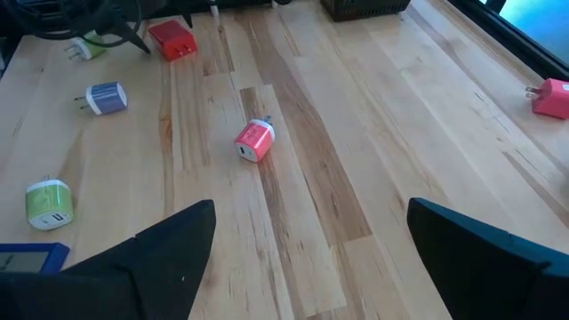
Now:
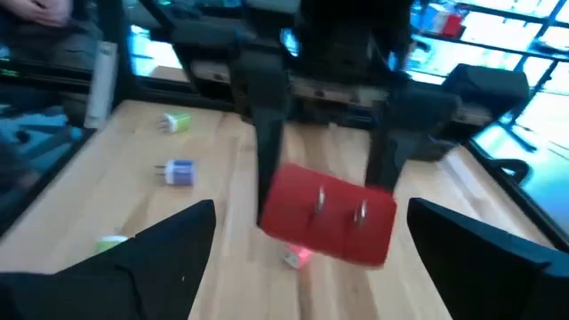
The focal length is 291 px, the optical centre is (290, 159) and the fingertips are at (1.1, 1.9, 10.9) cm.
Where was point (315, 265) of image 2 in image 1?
[275, 152]
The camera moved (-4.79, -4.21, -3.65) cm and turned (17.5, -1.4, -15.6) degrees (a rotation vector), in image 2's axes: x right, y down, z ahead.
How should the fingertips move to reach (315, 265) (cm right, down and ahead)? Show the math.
Match in image 1: (275, 152)
Lens distortion: small
Without the rotation = (275, 152) rotated by (-17.5, 1.4, 15.6) degrees = (272, 239)
Disparity in x = 272 - 315 = -43 px
Pixels from centre = 272 - 290 = -18 px
Depth = (focal length * move right - pixels from centre * move ahead) / disparity = (291 * (-4.79) - (-18) * (-3.65)) / (-43) = (-1393.89 - 65.7) / (-43) = -1459.59 / (-43) = 33.9 cm
Right of the camera = (x - centre x) * depth / focal length = (315 - 290) * 33.9 / 291 = 2.9 cm
Down from the camera = (y - centre y) * depth / focal length = (265 - 159) * 33.9 / 291 = 12.3 cm
From the fingertips = (right, down, depth) - fingertips = (2.9, 12.3, 33.9) - (1.1, 1.9, 10.9) = (1.8, 10.4, 23.0) cm
If I closed now, would that point be between the fingertips? no
